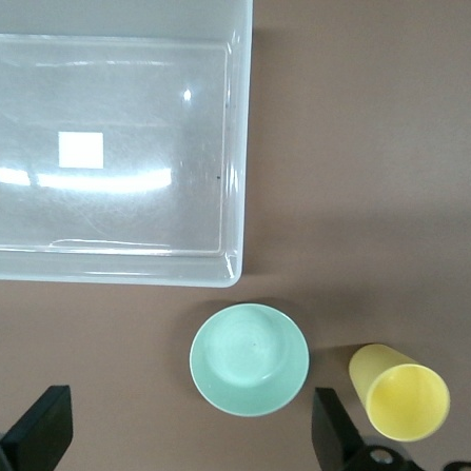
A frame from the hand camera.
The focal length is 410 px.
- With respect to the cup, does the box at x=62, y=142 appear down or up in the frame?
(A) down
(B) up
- (B)
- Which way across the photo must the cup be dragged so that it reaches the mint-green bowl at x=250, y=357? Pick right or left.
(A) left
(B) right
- (A)
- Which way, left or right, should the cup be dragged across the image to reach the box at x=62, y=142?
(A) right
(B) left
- (B)
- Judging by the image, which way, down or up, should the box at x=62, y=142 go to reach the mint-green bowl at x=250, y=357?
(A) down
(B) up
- (A)
